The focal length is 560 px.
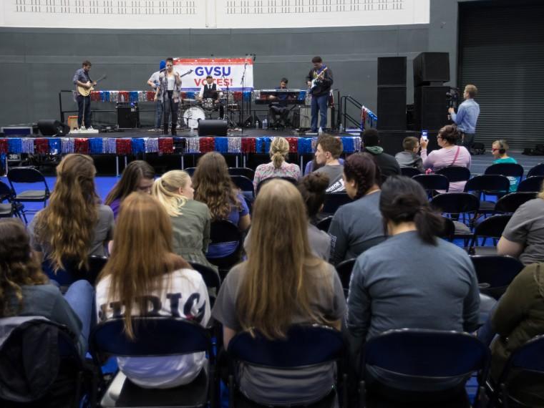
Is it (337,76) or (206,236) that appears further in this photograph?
(337,76)

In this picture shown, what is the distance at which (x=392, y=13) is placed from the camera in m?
16.0

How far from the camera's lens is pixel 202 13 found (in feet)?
55.0

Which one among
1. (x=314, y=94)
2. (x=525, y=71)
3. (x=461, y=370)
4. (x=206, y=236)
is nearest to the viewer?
(x=461, y=370)

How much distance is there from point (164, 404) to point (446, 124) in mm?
10121

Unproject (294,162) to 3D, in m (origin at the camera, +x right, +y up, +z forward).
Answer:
(0.48, 0.89, 12.07)

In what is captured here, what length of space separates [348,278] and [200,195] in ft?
4.54

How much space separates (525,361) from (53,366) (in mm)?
1779

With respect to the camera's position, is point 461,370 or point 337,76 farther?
point 337,76

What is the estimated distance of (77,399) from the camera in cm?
231

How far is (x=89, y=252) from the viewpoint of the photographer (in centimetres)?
326

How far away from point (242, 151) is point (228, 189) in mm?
7273

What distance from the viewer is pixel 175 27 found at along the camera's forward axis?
55.2 ft

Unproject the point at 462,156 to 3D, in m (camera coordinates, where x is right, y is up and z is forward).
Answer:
(2.24, 0.56, 6.62)

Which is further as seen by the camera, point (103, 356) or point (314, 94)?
point (314, 94)

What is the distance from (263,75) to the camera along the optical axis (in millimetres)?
17112

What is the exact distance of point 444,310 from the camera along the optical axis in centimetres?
210

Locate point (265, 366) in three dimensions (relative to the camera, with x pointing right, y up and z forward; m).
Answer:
(-0.03, -0.62, 2.14)

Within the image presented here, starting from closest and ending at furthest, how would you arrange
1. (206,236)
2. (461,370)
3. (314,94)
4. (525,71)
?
1. (461,370)
2. (206,236)
3. (314,94)
4. (525,71)

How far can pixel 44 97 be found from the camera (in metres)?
16.7

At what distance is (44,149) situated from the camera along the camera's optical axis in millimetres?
11542

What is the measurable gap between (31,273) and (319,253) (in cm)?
138

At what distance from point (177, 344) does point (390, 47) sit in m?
15.4
